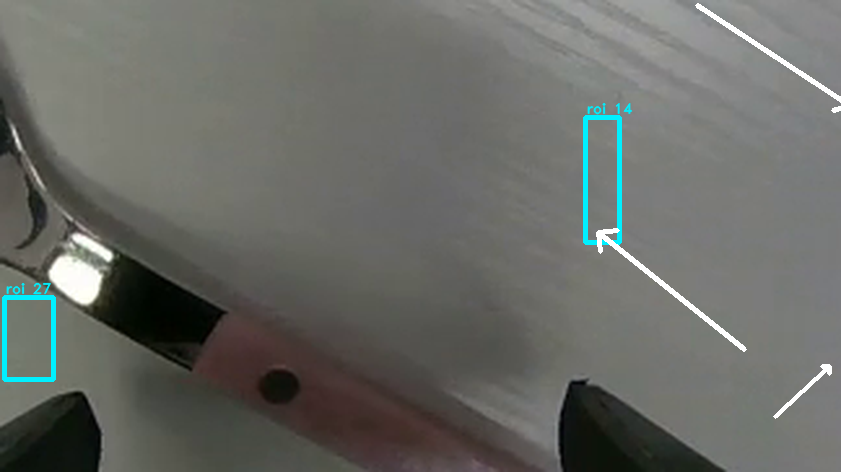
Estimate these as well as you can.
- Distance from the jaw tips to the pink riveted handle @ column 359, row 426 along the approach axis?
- 0.005 metres
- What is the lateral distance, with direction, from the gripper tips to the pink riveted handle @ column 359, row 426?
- 0.005 metres to the right
